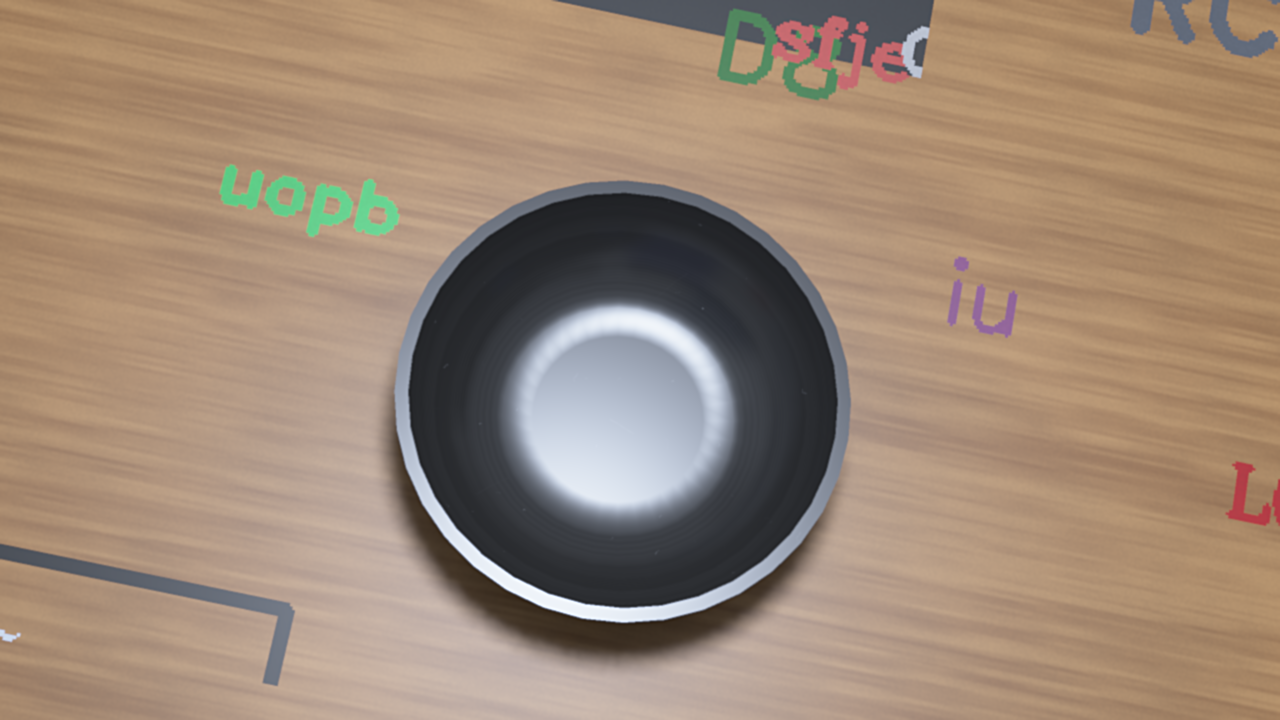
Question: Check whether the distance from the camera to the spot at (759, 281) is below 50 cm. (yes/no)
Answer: No.

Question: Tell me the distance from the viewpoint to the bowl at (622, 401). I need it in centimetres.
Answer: 65.2 cm.

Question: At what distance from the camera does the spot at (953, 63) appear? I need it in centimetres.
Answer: 68.7 cm.

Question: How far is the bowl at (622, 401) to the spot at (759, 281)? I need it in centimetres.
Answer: 4.3 cm.

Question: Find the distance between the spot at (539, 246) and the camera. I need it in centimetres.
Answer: 65.0 cm.

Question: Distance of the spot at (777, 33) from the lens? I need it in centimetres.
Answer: 68.5 cm.

